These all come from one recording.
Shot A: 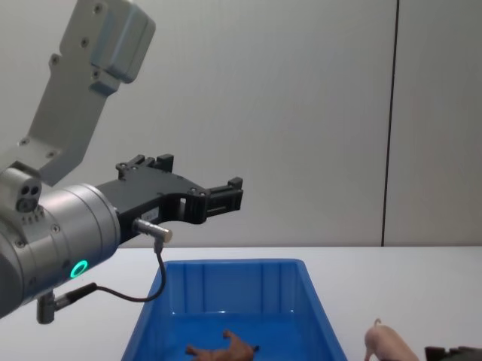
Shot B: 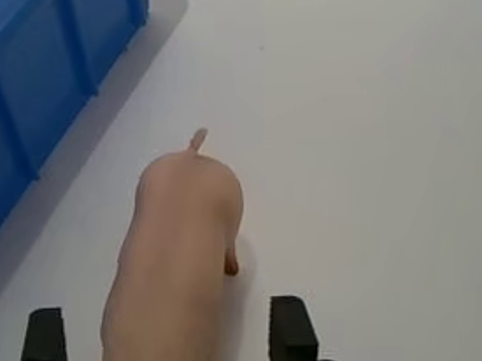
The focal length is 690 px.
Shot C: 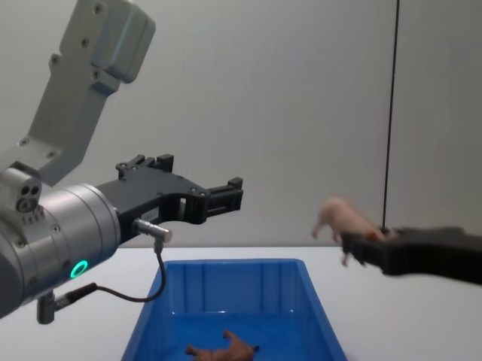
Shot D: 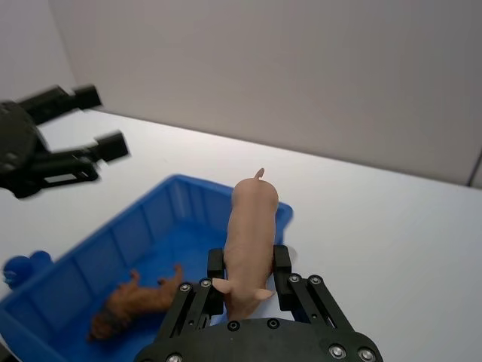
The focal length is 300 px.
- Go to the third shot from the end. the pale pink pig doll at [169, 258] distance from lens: 0.174 metres.
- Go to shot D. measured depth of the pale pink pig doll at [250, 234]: 0.158 metres.
